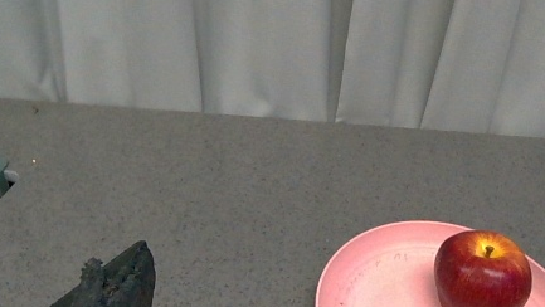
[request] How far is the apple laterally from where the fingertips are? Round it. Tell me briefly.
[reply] Maybe 0.13 m to the right.
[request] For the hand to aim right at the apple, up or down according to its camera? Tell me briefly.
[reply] Direction: down.
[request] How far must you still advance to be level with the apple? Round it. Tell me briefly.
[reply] Close to 0.23 m.
